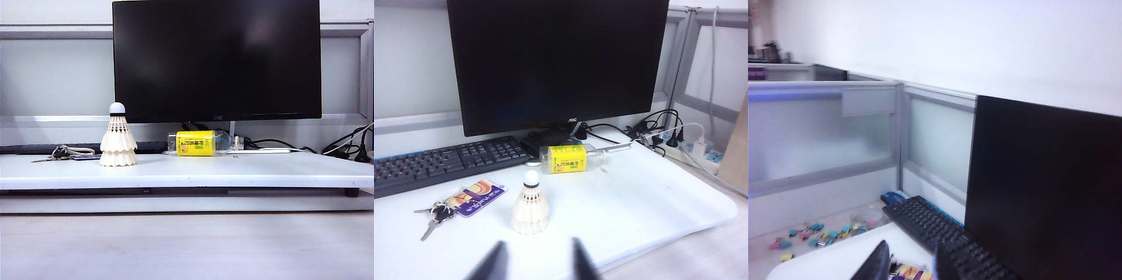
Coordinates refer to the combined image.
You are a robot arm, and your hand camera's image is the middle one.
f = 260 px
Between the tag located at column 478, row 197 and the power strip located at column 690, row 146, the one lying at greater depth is the power strip.
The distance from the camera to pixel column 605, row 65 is 67.9 centimeters.
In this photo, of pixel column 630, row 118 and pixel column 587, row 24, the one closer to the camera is pixel column 587, row 24.
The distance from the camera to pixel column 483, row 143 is 69.8 centimeters.
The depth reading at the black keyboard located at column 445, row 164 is 59.5 centimeters.
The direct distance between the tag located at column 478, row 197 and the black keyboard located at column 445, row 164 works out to 13.2 centimeters.
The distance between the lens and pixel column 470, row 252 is 41.6 centimeters.
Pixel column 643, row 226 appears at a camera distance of 48.9 centimeters.
